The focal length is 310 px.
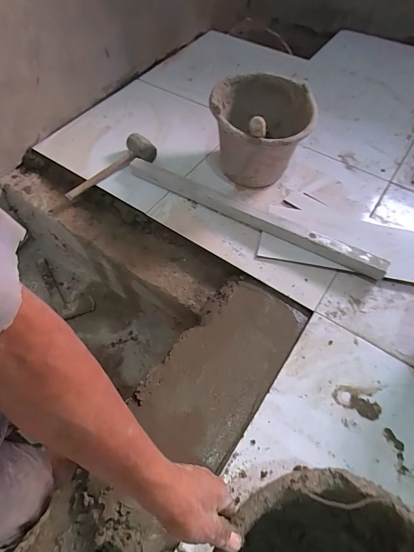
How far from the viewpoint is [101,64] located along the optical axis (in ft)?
3.81

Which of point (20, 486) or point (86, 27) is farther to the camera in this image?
point (86, 27)

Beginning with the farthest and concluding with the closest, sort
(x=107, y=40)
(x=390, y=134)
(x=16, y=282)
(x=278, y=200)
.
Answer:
(x=107, y=40) → (x=390, y=134) → (x=278, y=200) → (x=16, y=282)

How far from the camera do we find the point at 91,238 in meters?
0.90

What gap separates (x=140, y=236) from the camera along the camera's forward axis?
90.3 centimetres

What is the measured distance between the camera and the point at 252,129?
69.1cm

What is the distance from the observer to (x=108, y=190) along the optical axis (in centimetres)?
92.6

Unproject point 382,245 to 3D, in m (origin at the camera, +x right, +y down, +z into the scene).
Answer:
(0.434, -0.074, 0.778)

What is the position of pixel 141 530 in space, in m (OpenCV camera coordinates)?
(-0.108, 0.421, 0.520)

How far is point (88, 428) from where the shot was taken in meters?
0.27

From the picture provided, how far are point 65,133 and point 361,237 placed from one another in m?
1.00

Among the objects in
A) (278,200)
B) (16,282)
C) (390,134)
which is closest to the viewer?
(16,282)

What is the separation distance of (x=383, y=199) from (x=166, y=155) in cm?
67.0

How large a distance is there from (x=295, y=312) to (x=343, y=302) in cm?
11.5

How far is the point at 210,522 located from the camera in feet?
1.02

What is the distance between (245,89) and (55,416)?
0.91 meters

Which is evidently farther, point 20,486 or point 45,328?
point 20,486

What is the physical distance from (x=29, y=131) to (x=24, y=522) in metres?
1.02

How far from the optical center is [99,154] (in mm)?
1026

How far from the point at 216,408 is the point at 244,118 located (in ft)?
2.74

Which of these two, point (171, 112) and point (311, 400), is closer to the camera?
point (311, 400)

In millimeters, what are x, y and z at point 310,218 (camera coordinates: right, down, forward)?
(275, -151, 834)

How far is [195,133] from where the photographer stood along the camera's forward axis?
109.1cm
